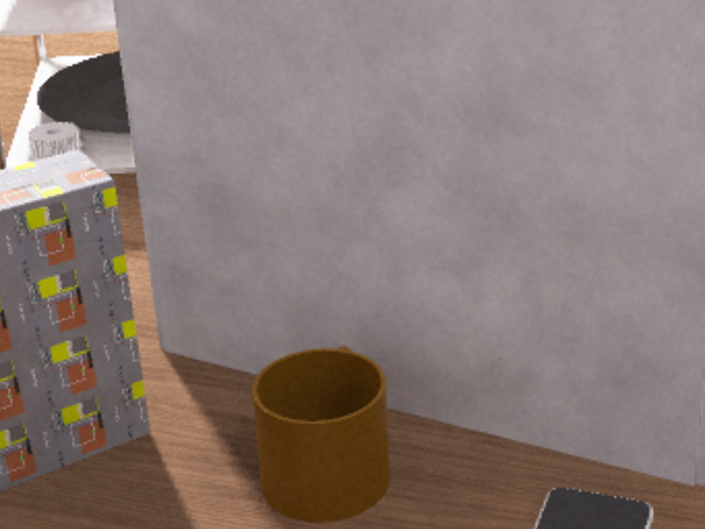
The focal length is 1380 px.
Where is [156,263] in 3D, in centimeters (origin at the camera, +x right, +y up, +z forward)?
(-15.3, 0.1, 111.1)

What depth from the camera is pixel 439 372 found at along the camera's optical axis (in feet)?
3.36

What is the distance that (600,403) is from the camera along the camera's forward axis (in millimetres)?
965

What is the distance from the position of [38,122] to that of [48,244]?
648 mm

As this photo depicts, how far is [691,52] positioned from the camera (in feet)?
2.66

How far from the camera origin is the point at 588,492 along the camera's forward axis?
948 millimetres

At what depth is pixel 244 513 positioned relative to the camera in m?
0.97

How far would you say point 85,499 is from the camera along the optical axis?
39.04 inches

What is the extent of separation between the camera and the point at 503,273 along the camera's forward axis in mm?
954

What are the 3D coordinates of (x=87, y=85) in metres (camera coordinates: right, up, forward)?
(-0.302, 0.206, 1.632)

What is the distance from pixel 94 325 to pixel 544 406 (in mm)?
323

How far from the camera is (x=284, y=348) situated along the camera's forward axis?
3.567ft

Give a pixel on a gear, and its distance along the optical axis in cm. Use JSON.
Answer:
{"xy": [54, 139], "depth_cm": 147.1}
